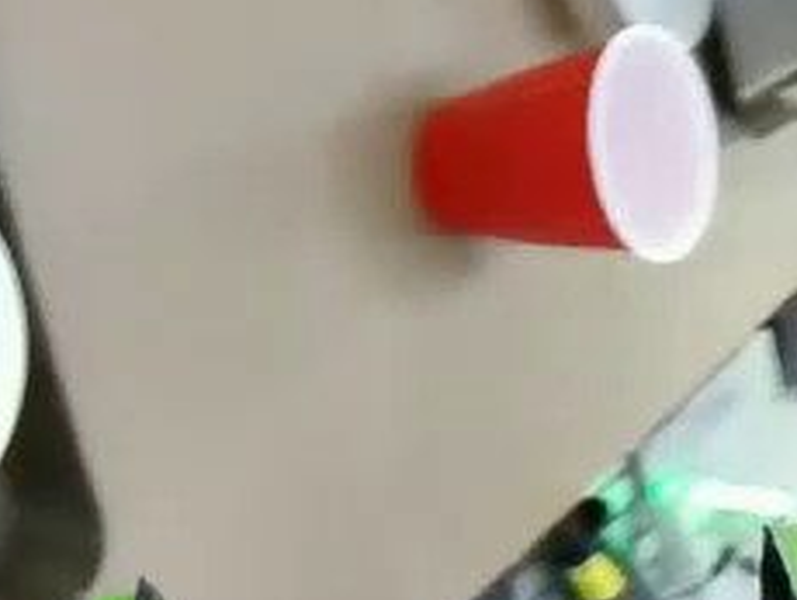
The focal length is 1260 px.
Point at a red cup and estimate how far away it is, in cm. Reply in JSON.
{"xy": [594, 147], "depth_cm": 49.5}
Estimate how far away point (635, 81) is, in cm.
52.0
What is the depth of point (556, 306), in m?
0.65
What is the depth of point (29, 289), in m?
0.40
